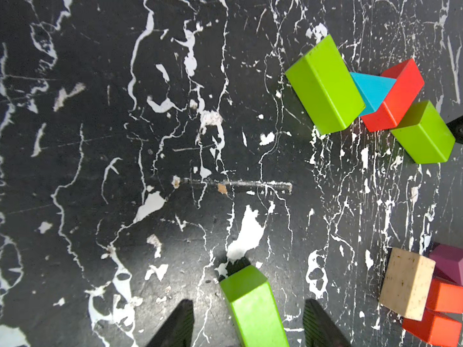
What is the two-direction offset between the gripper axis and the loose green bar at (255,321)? 0.3 cm to the right / 4.9 cm down
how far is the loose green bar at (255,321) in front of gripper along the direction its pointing approx. 2.9 cm
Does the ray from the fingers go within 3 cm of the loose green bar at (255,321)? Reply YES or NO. NO
